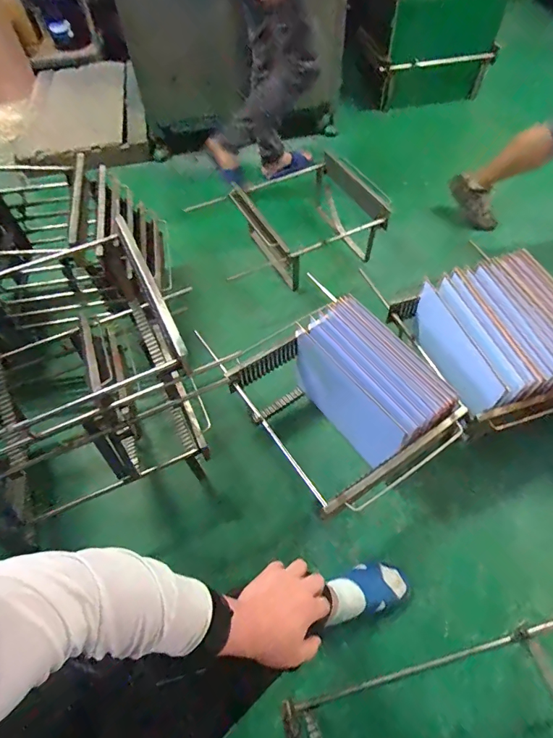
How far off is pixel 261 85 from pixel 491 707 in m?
2.20

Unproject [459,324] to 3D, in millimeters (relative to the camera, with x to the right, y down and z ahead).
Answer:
(510, -124, 1185)

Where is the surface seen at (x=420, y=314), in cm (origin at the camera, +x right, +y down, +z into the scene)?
(43.0, -16.3, 126.8)

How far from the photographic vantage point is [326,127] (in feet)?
7.51

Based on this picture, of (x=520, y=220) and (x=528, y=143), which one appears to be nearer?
(x=528, y=143)

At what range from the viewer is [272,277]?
1558 mm

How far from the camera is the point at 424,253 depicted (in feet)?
6.65

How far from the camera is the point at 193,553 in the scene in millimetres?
1165

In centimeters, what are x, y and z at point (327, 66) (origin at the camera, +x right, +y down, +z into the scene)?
(23.2, -137.2, 193.4)

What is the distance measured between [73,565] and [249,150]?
79.18 inches

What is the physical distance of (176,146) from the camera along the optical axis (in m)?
2.22

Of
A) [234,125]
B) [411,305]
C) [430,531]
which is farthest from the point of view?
[234,125]

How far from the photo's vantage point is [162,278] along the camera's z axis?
4.352ft

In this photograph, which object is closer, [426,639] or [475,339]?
[426,639]

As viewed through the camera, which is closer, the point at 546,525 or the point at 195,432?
the point at 195,432

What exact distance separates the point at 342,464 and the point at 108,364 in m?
0.69

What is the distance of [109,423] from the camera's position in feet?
2.89

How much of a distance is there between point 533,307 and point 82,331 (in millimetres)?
1219

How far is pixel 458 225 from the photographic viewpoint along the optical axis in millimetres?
1905

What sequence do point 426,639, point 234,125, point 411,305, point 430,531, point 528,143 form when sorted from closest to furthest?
point 426,639 → point 430,531 → point 411,305 → point 528,143 → point 234,125

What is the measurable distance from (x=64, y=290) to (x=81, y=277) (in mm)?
94

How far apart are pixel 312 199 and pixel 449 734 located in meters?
1.80

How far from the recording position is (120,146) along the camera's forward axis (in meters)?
2.30
